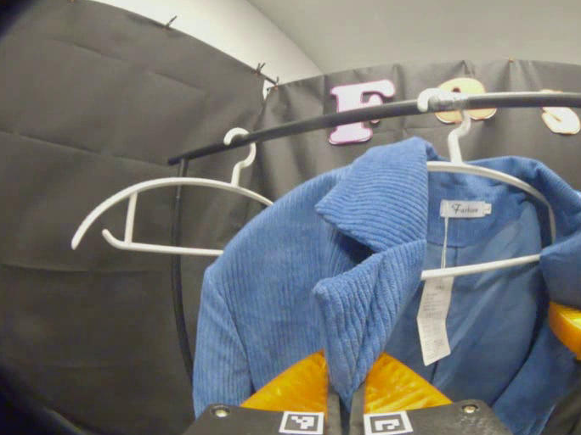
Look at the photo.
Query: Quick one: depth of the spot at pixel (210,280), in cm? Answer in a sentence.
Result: From the viewpoint of this photo, the spot at pixel (210,280) is 17.5 cm away.
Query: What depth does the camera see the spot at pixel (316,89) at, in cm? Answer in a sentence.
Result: The distance between the lens and the spot at pixel (316,89) is 116.2 cm.
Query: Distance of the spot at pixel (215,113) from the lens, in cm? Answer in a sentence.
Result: Measured from the camera, the spot at pixel (215,113) is 106.8 cm away.
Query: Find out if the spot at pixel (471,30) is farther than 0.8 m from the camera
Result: yep
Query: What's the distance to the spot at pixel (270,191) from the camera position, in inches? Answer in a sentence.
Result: The spot at pixel (270,191) sits 43.0 in from the camera.
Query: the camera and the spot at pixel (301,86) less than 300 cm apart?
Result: yep
